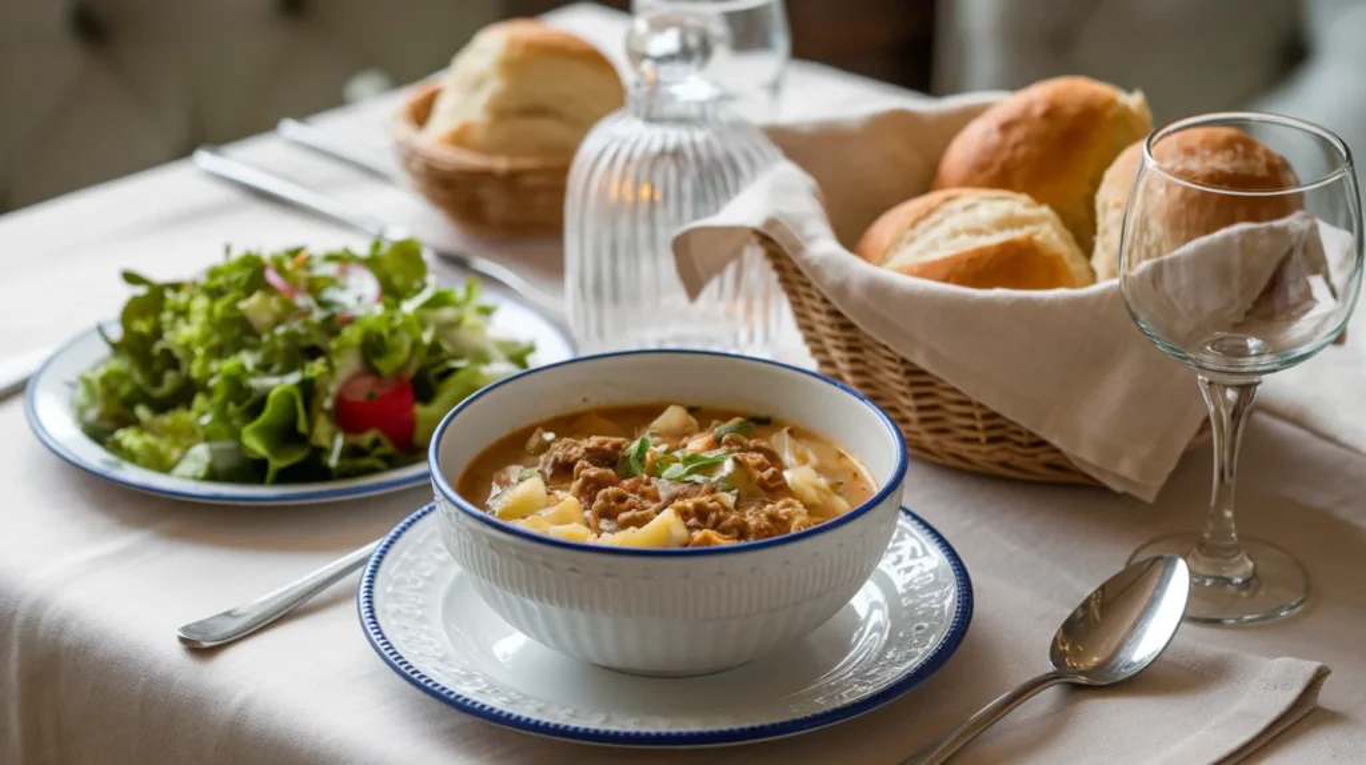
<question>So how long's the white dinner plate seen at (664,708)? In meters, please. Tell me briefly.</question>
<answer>Looks like 0.198 meters.</answer>
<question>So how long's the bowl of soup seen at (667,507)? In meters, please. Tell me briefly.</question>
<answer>Looks like 0.158 meters.</answer>
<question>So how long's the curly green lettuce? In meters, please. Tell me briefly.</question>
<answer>Looks like 0.194 meters.</answer>
